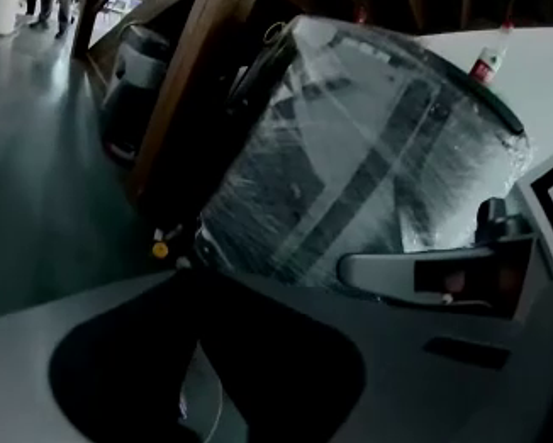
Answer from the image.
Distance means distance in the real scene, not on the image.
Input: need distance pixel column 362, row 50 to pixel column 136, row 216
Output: 107.2 centimetres
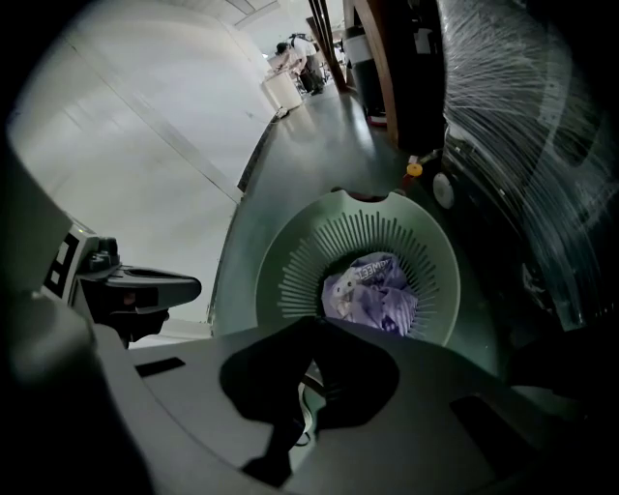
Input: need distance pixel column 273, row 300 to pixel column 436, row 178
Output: 65.3 centimetres
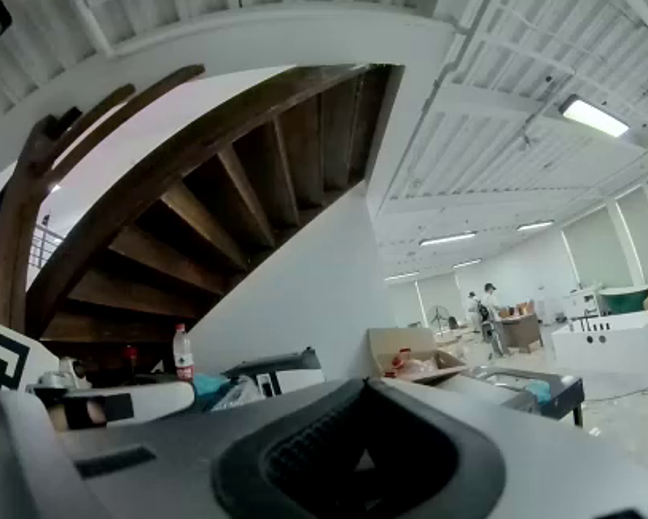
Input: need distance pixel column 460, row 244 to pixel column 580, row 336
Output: 277.1 centimetres
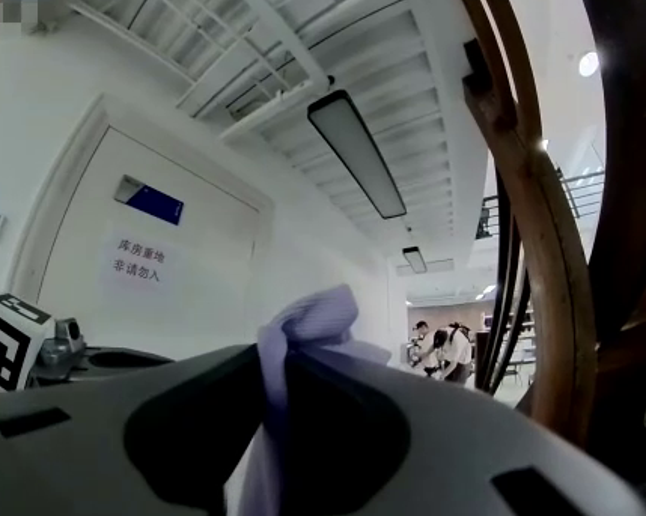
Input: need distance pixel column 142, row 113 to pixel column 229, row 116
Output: 56.7 centimetres
